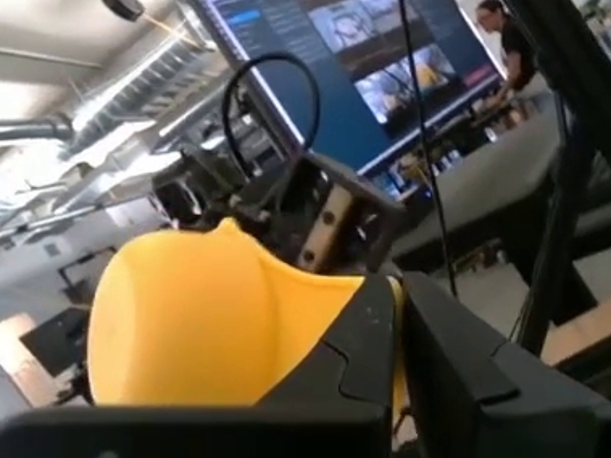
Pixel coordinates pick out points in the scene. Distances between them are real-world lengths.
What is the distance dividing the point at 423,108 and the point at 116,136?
4846 millimetres

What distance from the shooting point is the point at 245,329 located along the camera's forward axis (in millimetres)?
105

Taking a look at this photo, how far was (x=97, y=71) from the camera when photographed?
4.728m

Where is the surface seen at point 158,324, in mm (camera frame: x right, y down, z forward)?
(-28, 18, 104)

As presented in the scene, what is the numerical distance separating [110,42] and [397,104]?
13.700 ft

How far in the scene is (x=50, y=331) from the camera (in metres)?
4.246

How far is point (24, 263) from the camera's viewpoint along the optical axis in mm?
5331

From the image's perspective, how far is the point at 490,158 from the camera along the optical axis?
104.9 centimetres

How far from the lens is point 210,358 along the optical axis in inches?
4.06

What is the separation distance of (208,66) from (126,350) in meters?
5.300

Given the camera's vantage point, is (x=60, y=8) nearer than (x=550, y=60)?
No

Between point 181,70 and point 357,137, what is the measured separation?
4372mm

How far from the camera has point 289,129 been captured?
0.864 meters

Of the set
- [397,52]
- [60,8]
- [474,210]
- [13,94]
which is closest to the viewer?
[474,210]

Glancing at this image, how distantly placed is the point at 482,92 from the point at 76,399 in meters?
3.857

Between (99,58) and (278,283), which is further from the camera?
(99,58)

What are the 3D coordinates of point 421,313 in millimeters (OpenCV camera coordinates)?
(19, 14, 83)

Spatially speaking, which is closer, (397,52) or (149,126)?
(397,52)

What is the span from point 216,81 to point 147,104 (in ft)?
2.378

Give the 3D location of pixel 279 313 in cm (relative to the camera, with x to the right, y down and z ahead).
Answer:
(-0.5, 1.7, 10.9)

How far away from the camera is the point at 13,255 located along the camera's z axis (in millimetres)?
5317

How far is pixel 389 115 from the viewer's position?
99.1 centimetres

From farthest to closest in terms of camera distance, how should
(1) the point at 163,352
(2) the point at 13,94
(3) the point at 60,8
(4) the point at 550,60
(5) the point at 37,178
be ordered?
(5) the point at 37,178 → (2) the point at 13,94 → (3) the point at 60,8 → (4) the point at 550,60 → (1) the point at 163,352
